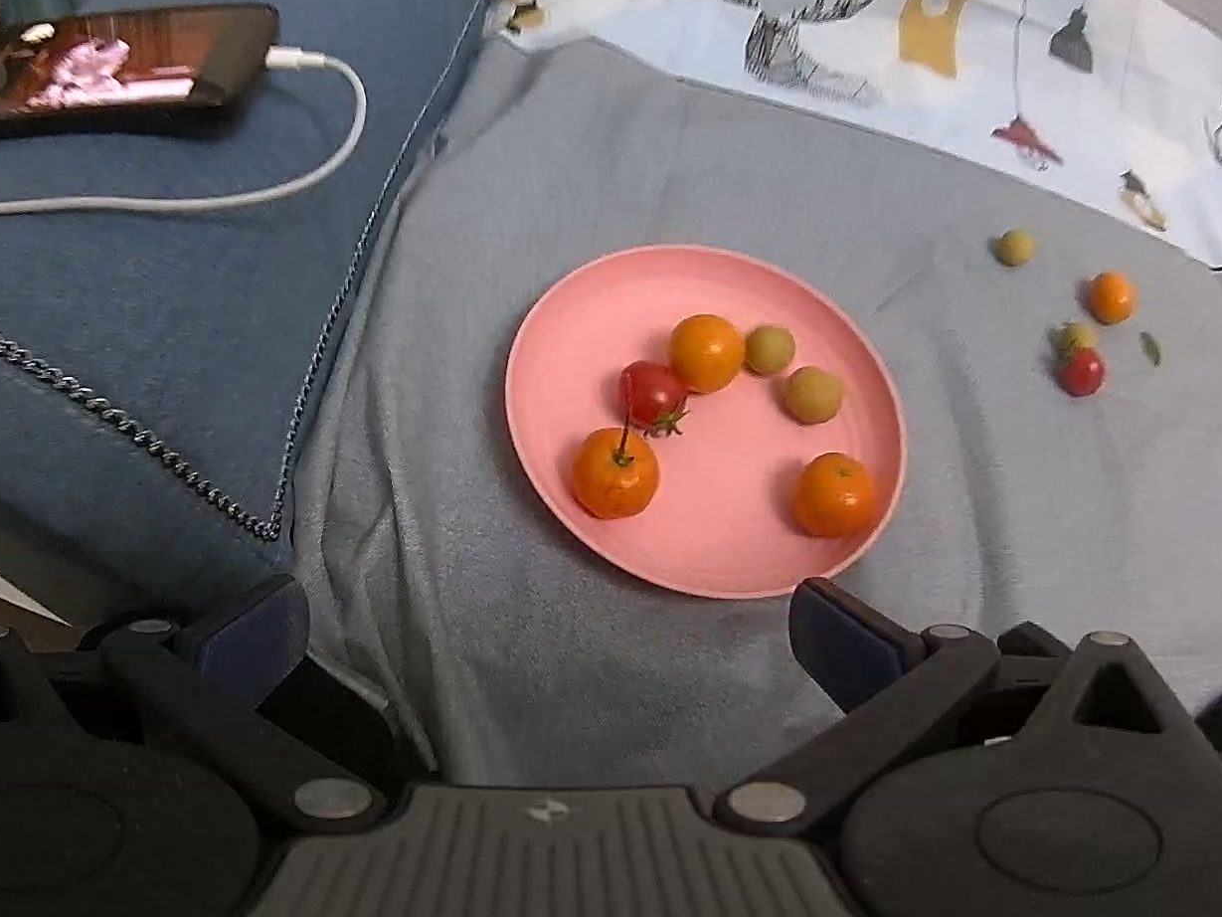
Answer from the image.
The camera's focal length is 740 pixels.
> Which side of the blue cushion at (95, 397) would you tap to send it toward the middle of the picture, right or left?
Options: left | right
left
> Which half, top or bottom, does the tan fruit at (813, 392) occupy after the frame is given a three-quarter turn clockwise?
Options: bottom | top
top
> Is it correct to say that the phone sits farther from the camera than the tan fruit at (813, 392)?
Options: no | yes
no
